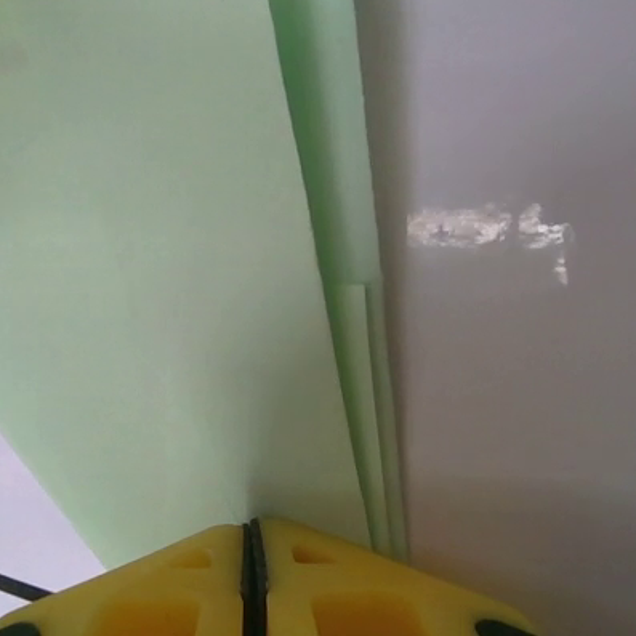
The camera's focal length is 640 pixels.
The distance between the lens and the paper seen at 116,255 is 9.9 cm.
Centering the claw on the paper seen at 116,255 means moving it 2.2 cm to the left and 3.8 cm up.
